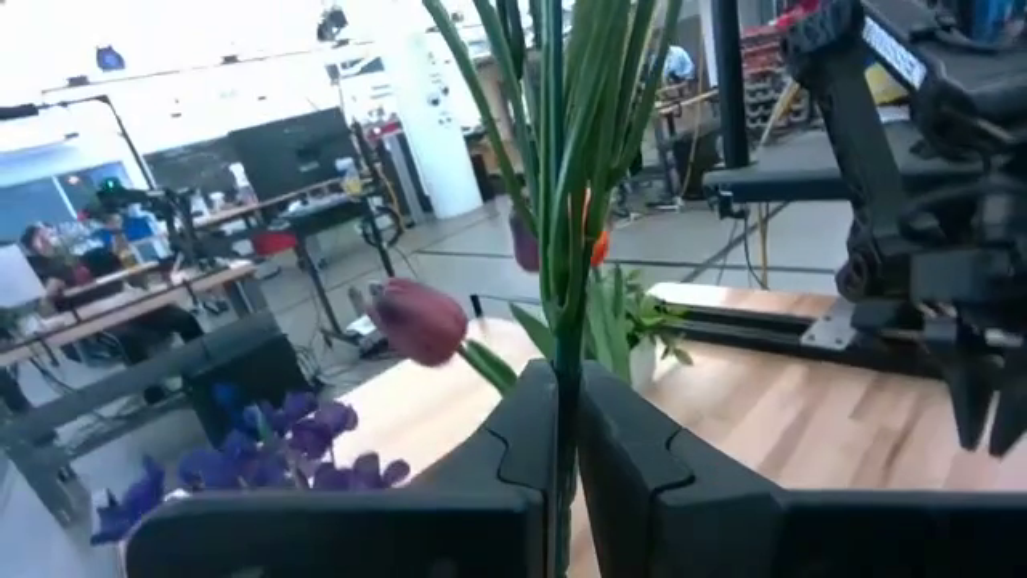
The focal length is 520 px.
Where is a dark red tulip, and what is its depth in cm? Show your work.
Location: (414, 313)
Opposite edges: (374, 300), (460, 343)
Span in the image = √((460 − 374)² + (343 − 300)²) = 96 px
Physical span ≈ 4.6 cm
Depth = focal length × physical span / span in the image = 520 × 4.6 / 96 = 24.9 cm
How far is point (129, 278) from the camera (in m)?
2.53
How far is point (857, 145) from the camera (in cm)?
54.2
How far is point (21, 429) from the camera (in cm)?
221.8
